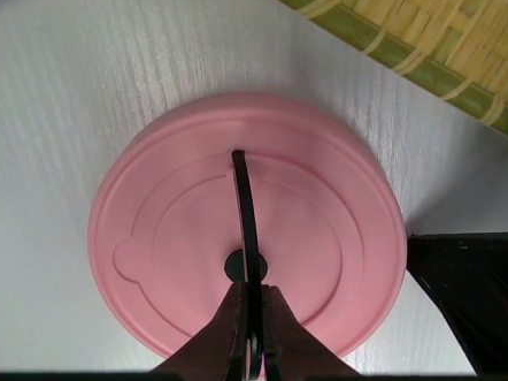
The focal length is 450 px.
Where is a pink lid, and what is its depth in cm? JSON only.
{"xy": [164, 223], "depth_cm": 16.4}
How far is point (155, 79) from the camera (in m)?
0.156
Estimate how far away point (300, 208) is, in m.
0.160
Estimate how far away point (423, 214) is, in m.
0.177
